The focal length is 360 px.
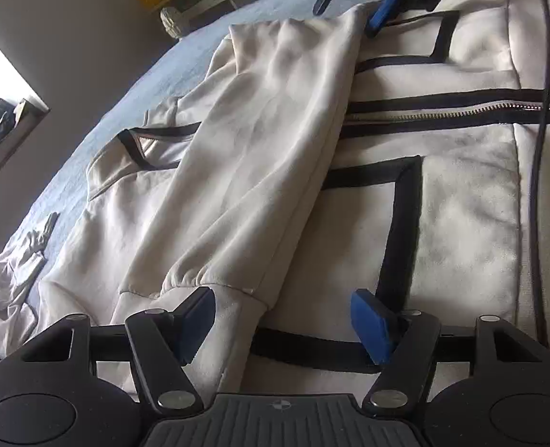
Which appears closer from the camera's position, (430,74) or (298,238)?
(298,238)

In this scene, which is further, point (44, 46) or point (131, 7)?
point (131, 7)

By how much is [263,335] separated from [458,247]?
0.334 ft

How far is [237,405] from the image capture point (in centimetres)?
6.5

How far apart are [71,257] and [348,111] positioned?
29.1cm

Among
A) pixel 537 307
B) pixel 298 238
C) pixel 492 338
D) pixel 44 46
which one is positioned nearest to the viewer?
pixel 492 338

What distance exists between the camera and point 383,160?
200mm

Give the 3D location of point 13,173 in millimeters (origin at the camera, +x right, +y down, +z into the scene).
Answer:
(-1112, -201, 1212)

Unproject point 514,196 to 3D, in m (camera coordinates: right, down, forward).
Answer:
(0.112, -0.012, 0.140)

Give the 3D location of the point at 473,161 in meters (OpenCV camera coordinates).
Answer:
(0.102, -0.031, 0.162)

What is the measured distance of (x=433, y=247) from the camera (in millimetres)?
151

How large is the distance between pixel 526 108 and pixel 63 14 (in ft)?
6.070

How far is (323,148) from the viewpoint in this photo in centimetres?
21.9

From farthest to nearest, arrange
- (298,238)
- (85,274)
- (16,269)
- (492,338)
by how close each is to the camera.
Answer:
(16,269) > (85,274) > (298,238) > (492,338)

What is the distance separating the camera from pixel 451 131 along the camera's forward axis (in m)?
0.188

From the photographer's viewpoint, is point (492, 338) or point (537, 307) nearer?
point (492, 338)

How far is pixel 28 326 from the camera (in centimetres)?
32.8

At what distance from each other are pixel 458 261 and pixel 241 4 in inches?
65.08

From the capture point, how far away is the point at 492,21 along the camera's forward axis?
0.219 m

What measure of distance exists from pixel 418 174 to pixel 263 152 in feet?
0.430

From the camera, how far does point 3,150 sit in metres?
1.251

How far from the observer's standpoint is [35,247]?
472mm

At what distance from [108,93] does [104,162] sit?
53.92 inches
